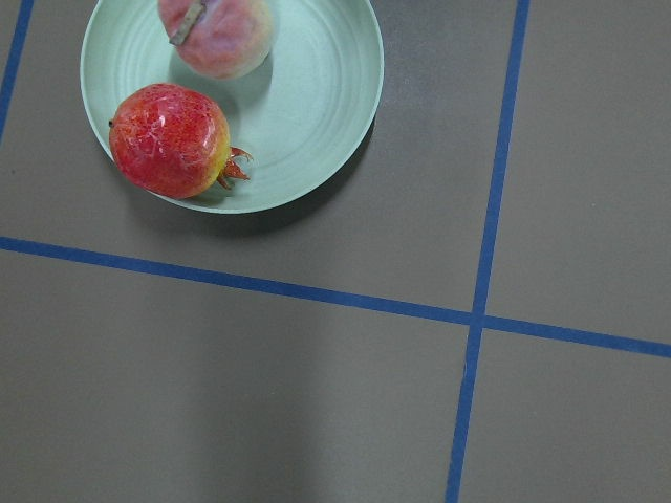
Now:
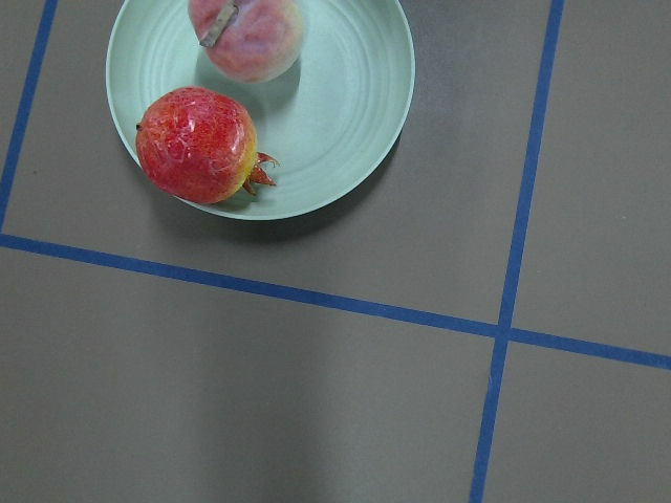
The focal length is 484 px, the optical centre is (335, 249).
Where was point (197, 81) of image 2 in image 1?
[171, 79]
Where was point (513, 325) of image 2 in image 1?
[487, 313]
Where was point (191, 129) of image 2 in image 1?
[161, 124]
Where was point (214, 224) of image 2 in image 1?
[191, 219]
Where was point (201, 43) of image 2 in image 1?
[171, 41]
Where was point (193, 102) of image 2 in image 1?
[163, 97]
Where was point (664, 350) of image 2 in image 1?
[635, 334]
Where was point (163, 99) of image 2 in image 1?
[134, 95]
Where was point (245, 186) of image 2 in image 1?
[220, 180]
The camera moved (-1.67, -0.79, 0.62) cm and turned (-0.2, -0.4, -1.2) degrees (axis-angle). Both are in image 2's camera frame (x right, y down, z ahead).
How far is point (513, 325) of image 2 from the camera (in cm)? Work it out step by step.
Same point in image 1: (487, 313)
Lens distortion: small
With the camera's turn undone = (487, 313) rotated by (0.2, 0.4, 1.2) degrees = (489, 315)
Disparity in x = 489 - 513 = -24 px
Pixels from centre = 489 - 335 = 154 px
Depth = (focal length * move right - pixels from centre * move ahead) / disparity = (484 * (-1.67) - 154 * 0.62) / (-24) = (-808.28 - 95.48) / (-24) = -903.76 / (-24) = 37.7 cm
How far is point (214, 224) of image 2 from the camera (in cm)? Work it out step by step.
Same point in image 1: (191, 219)
Lens distortion: small
With the camera's turn undone = (191, 219) rotated by (0.2, 0.4, 1.2) degrees = (195, 214)
Disparity in x = 195 - 214 = -19 px
Pixels from centre = 195 - 335 = -140 px
Depth = (focal length * move right - pixels from centre * move ahead) / disparity = (484 * (-1.67) - (-140) * 0.62) / (-19) = (-808.28 - (-86.8)) / (-19) = -721.48 / (-19) = 38.0 cm
